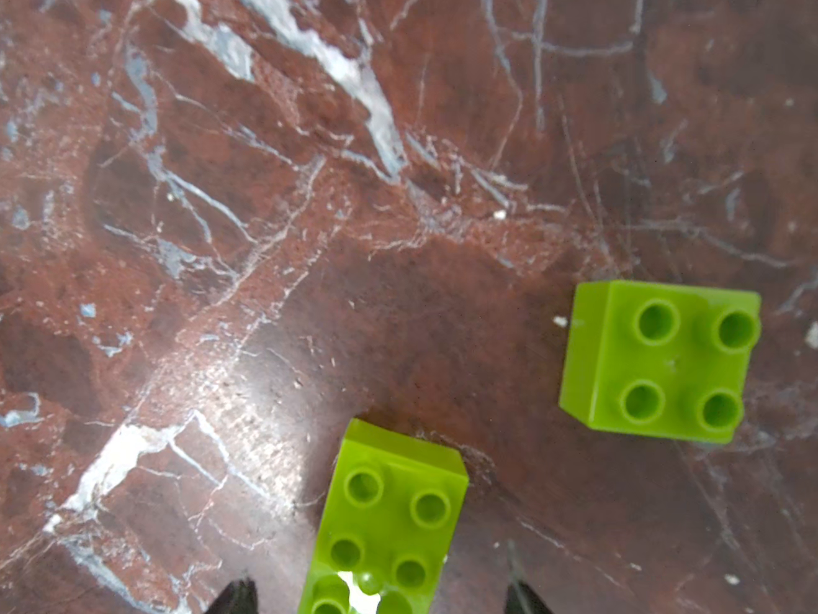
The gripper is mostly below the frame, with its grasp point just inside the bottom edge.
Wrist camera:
1. how far is the square lime-green studded brick located at (656, 361) off the gripper centerline, left or right?
[A] right 6.2 centimeters [B] left 6.2 centimeters
[A]
2. gripper pushed 1 centimeter where it points... still short of the square lime-green studded brick located at (656, 361)?
[A] Yes [B] No
[A]
3. Seen from my wrist camera, is the square lime-green studded brick located at (656, 361) above or below my line, and how far?
[A] up 4.6 centimeters [B] down 4.6 centimeters
[A]
4. What side-to-side motion aligns the claw with the long lime-green studded plastic brick located at (375, 579) in cm?
Left 0.1 centimeters.
5. tcp to the long lime-green studded plastic brick located at (375, 579) along the approach axis, how far
Report lengths in cm.
0.8 centimeters.
